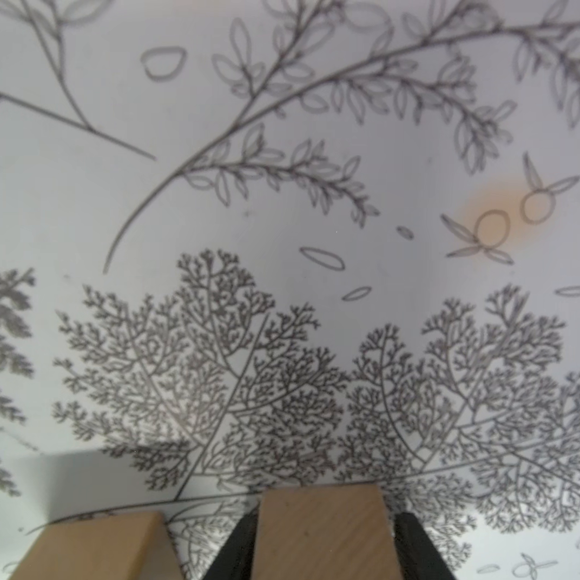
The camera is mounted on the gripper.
Question: does the tool need to go right to center on the plain block located at <89, 579>
Answer: no

Question: How far away is the pale letter block located at <321, 555> from the hand's fingertips? Use centimetres.
Answer: 1.9 cm

